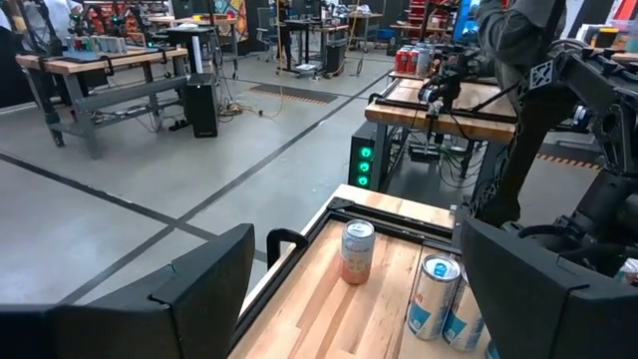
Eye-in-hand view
[INFO] camera depth of the can near x=437, y=277: 17.6 in
[INFO] width of the can near x=437, y=277 in scene: 2.0 in
